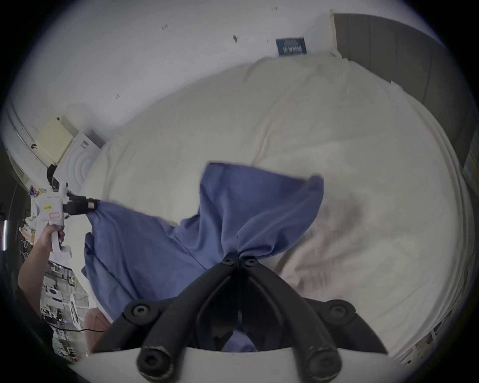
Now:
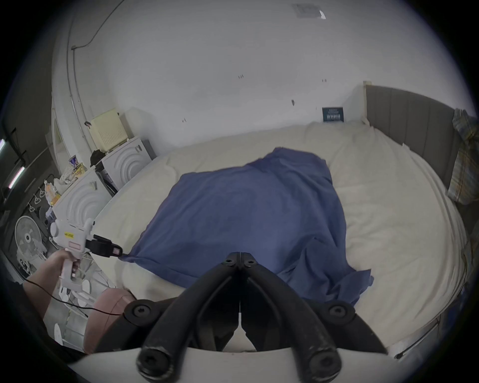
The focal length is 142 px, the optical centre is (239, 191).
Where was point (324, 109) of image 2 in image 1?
[278, 41]
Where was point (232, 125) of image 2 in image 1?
[167, 83]
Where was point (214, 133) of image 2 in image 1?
[151, 98]
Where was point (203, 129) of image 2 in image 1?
[139, 98]
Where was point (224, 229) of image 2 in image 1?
[132, 243]
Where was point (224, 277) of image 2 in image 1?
on the gripper
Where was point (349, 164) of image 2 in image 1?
[310, 105]
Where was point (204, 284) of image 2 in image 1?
on the gripper
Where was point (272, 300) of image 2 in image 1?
on the gripper
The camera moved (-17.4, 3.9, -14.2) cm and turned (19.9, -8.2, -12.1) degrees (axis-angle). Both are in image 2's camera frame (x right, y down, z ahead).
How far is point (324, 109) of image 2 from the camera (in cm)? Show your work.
Same point in image 1: (278, 41)
Lens distortion: too large to triangulate
Estimated depth ≈ 82.6 cm
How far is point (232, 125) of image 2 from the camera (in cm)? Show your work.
Same point in image 1: (167, 83)
Lens distortion: too large to triangulate
Estimated depth ≈ 112.0 cm
